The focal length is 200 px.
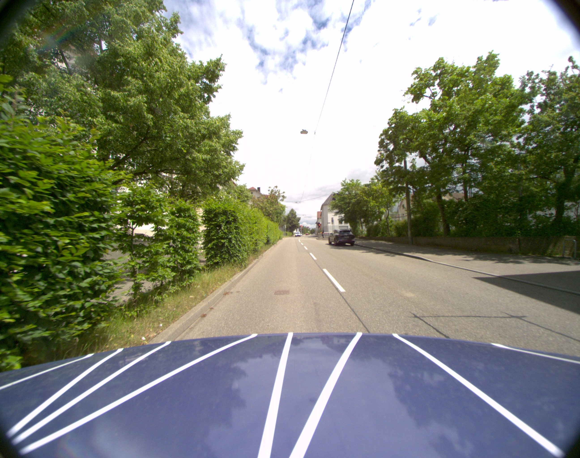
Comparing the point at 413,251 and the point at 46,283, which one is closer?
the point at 46,283

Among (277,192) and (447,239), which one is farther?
(277,192)

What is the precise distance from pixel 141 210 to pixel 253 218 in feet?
20.8

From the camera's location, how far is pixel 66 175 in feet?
6.59

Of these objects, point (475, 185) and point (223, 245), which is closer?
point (223, 245)

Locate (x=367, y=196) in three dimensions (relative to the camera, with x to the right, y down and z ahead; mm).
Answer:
(9129, -4178, 24432)

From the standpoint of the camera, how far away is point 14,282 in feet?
4.85

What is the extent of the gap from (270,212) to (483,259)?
17725 mm

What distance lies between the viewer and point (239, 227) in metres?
7.58

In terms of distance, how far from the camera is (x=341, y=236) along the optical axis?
1891 centimetres

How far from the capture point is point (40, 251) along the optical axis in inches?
68.1

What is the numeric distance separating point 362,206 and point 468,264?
61.8 ft

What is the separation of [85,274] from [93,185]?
1009mm

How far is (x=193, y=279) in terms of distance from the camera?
192 inches

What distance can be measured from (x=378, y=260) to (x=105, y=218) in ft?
34.0

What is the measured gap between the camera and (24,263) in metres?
1.51

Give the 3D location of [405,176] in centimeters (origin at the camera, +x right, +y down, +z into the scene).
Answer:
(959, -459, 1709)

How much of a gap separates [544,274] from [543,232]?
5.27 metres

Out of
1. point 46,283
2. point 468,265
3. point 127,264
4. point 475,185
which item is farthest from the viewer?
point 475,185

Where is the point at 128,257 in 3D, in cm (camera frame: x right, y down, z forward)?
(-260, 42, 325)

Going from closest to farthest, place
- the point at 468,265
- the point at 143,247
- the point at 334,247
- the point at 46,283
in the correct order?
1. the point at 46,283
2. the point at 143,247
3. the point at 468,265
4. the point at 334,247

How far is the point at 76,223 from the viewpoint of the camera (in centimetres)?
210

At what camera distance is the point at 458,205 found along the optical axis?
12889 mm
